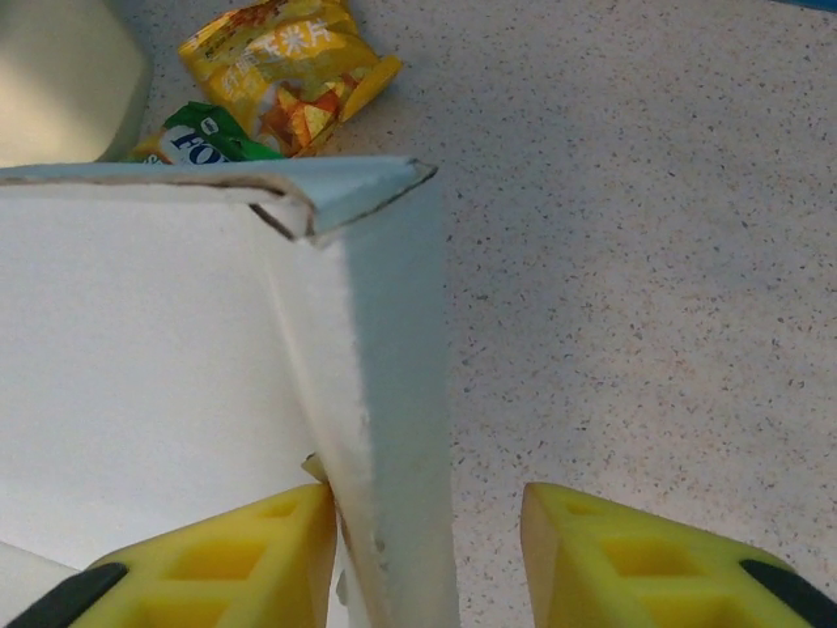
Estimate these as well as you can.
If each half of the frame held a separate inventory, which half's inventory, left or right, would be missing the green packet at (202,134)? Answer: right
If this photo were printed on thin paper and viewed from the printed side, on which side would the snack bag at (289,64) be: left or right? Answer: left
